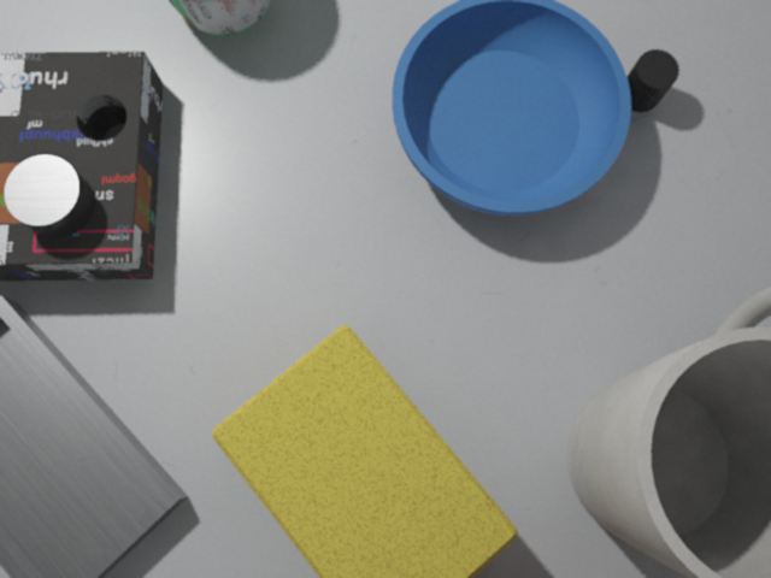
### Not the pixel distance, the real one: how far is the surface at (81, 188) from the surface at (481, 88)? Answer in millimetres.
188

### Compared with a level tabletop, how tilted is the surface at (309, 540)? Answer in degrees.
0

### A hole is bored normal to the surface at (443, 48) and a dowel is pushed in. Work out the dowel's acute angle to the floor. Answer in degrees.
38

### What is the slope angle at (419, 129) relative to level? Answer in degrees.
44

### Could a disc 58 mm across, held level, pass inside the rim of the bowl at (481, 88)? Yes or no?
Yes

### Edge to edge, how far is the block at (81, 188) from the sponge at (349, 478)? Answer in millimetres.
78

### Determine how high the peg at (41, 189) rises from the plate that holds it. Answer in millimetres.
18

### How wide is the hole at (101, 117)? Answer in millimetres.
22

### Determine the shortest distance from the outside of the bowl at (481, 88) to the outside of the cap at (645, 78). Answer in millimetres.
8

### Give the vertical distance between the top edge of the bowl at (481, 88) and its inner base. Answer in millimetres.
22

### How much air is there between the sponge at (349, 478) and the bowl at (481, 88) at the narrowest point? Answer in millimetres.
73

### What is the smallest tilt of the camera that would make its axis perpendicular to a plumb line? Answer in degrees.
78

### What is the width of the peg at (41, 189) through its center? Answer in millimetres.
30

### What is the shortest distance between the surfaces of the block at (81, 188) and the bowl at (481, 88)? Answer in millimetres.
112

